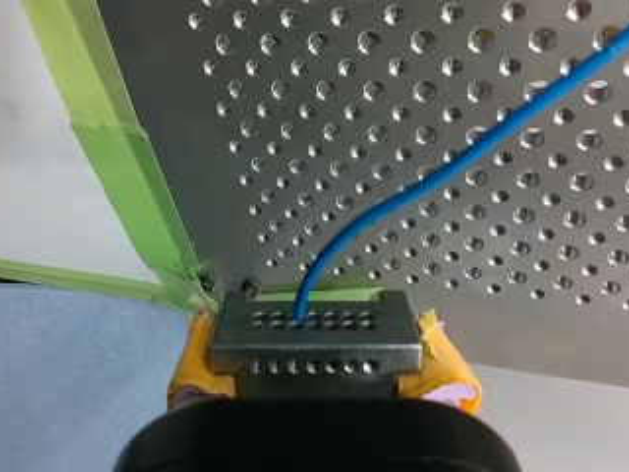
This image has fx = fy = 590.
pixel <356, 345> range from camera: 12.1 centimetres.
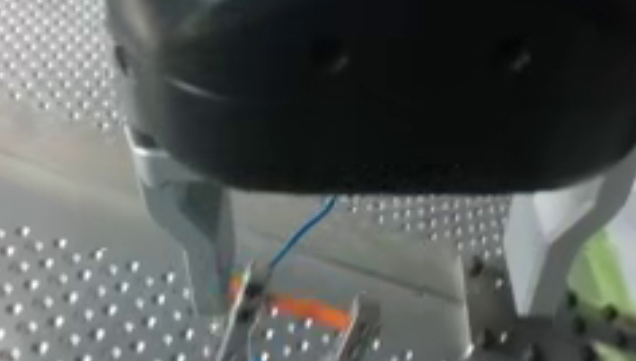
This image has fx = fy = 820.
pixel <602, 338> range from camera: 53.3 centimetres.
